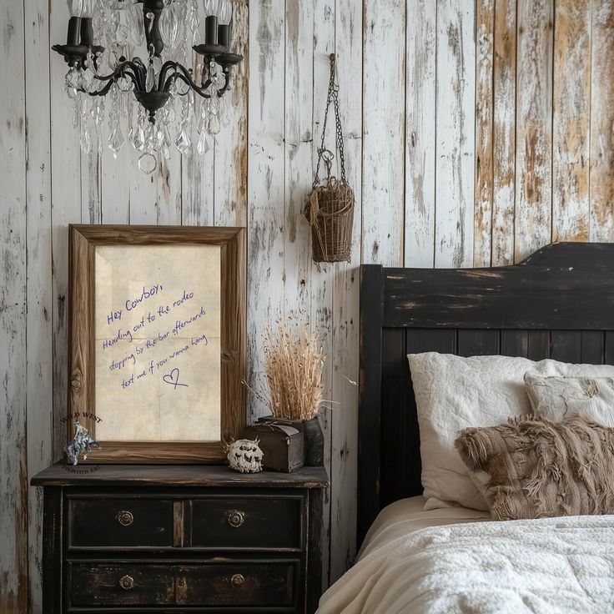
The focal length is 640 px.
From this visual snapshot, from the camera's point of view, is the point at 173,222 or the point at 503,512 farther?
the point at 173,222

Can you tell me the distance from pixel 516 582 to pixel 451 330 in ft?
4.10

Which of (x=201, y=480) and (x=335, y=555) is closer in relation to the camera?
(x=201, y=480)

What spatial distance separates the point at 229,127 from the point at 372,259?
76 cm

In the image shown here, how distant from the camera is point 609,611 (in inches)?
49.6

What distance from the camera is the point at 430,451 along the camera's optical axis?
2.19 metres

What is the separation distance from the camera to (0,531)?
249cm

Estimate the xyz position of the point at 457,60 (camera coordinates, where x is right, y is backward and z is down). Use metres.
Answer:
(0.59, -2.53, -0.97)

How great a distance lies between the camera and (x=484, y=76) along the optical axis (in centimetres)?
253

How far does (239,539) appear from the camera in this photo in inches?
83.6

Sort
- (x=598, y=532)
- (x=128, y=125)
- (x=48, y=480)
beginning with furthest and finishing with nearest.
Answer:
(x=128, y=125) > (x=48, y=480) > (x=598, y=532)

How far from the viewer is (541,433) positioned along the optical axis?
188cm

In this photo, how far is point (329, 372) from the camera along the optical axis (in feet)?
8.27

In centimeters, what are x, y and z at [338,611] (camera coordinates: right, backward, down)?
(8, -165, 78)

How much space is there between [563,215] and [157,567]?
6.51ft

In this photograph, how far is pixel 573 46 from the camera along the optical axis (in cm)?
253

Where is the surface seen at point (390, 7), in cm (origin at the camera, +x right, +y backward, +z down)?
(33, -252, -117)

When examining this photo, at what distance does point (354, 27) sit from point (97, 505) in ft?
6.56

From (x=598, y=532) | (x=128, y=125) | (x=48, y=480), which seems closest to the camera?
(x=598, y=532)

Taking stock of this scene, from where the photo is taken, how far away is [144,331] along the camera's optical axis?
2449mm

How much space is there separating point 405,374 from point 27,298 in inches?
58.8

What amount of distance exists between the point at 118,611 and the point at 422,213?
1.79 meters

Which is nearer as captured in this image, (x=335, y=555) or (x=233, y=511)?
(x=233, y=511)
